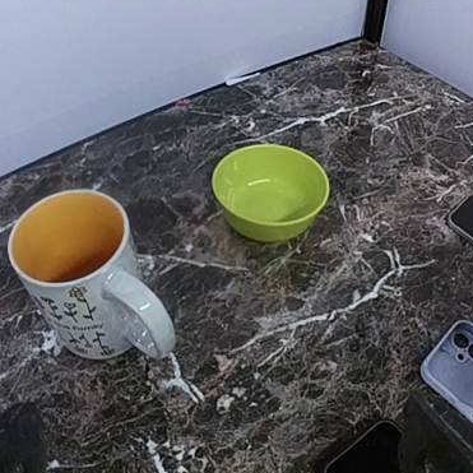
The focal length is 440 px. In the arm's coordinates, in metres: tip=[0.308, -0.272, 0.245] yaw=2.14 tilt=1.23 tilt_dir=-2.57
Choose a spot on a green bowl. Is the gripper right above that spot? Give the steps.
Green bowl: at (270, 189)
Spot straight below the gripper: below the image
Error right in the image ≈ 0.054 m
Error up in the image ≈ 0.314 m
Image right, in the arm's axes = (cos(yaw), sin(yaw)) = (cos(2.14), sin(2.14)) = (-0.539, 0.842)
Image up, in the arm's axes = (-sin(yaw), cos(yaw)) = (-0.842, -0.539)
Move = error right * image right + error up * image up = 0.054 * (-0.539, 0.842) + 0.314 * (-0.842, -0.539) = (-0.293, -0.124) m
New position = tip + move = (0.308, -0.272) + (-0.293, -0.124) = (0.015, -0.396) m
Distance to move = sqrt((-0.293)^2 + (-0.124)^2) = 0.318 m
Lined up (within 0.02 m)? 0.318 >= 0.02, so no
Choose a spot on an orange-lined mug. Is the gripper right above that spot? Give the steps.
Orange-lined mug: at (73, 256)
Spot straight below the gripper: below the image
Error right in the image ≈ -0.121 m
Error up in the image ≈ 0.186 m
Image right, in the arm's axes = (cos(yaw), sin(yaw)) = (cos(2.14), sin(2.14)) = (-0.539, 0.842)
Image up, in the arm's axes = (-sin(yaw), cos(yaw)) = (-0.842, -0.539)
Move = error right * image right + error up * image up = -0.121 * (-0.539, 0.842) + 0.186 * (-0.842, -0.539) = (-0.091, -0.202) m
New position = tip + move = (0.308, -0.272) + (-0.091, -0.202) = (0.217, -0.474) m
Distance to move = sqrt((-0.091)^2 + (-0.202)^2) = 0.222 m
Lined up (within 0.02 m)? 0.222 >= 0.02, so no
